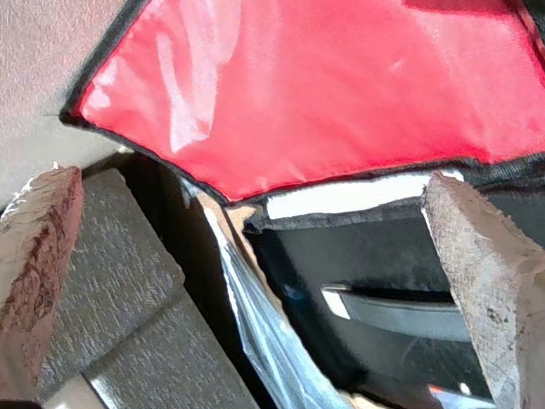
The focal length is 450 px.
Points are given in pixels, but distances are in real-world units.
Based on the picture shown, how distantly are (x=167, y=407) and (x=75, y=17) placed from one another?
0.644 meters

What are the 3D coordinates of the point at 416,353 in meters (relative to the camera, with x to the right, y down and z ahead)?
(0.099, 0.104, 0.328)

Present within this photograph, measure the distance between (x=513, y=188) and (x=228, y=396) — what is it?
669 mm

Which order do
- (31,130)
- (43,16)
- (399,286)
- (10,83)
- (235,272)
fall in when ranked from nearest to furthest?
(43,16) → (10,83) → (399,286) → (31,130) → (235,272)

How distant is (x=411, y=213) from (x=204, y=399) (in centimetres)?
60.9

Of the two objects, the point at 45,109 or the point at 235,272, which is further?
the point at 235,272

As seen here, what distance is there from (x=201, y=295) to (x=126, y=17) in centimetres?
59.6

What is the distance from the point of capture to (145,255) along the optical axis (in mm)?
707

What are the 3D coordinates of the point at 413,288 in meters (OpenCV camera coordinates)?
(0.088, 0.054, 0.298)

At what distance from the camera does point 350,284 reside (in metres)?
0.342

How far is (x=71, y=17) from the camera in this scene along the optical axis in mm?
230

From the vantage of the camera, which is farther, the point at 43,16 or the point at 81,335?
the point at 81,335

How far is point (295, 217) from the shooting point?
0.343 metres

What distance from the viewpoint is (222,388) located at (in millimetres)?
769

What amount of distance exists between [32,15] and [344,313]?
29.0 centimetres

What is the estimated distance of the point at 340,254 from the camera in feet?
1.081

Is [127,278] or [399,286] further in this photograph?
[127,278]

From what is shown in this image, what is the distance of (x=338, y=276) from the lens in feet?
1.133

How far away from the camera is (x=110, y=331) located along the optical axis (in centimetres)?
65.4

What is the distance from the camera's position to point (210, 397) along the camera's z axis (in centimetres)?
75.2

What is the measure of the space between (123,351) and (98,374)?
0.049 meters

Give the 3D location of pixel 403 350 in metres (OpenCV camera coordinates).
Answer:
(0.092, 0.104, 0.335)

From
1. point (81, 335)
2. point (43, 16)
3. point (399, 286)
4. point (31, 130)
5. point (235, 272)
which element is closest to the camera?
point (43, 16)
